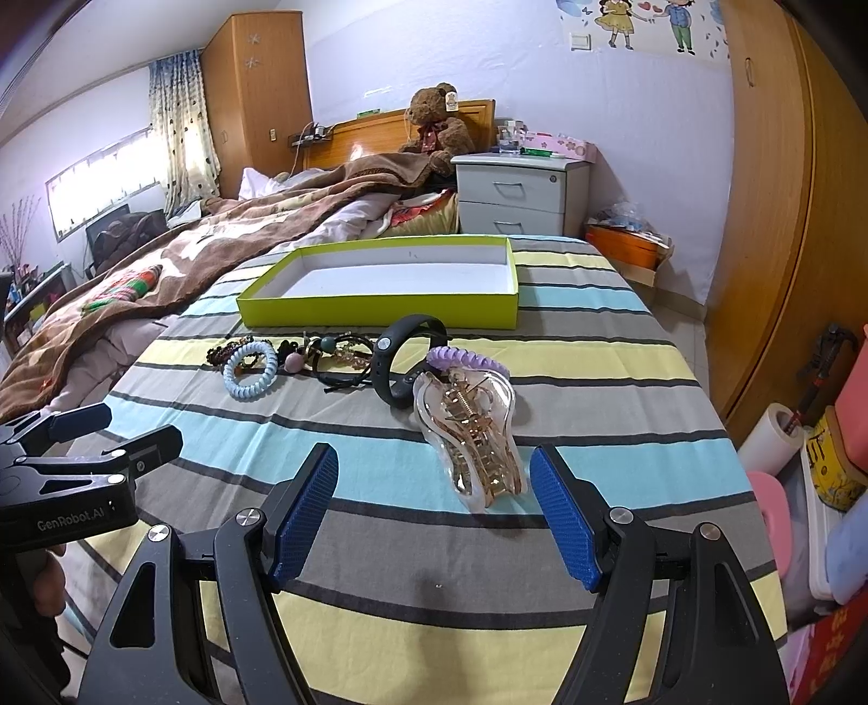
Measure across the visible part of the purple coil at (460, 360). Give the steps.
True span ≈ 4.5 cm
Edges: (426, 356), (504, 366)
Apparent span = sqrt((504 - 426)^2 + (366 - 356)^2) = 79 px
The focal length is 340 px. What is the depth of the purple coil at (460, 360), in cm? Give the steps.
Depth = focal length * true span / apparent span = 340 * 4.5 / 79 = 19.4 cm
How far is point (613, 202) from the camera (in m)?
1.123
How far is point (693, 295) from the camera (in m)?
1.106
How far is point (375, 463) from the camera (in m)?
0.181
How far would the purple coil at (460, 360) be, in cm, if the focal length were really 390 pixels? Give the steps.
Depth = focal length * true span / apparent span = 390 * 4.5 / 79 = 22.2 cm
